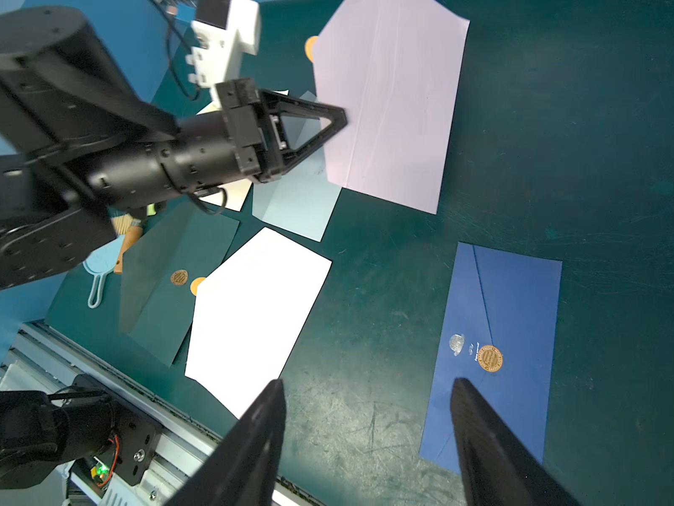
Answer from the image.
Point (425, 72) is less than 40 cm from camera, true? Yes
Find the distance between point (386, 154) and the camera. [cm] About 28.0 cm
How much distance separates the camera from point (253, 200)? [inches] About 18.7 in
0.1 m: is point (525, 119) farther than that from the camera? Yes
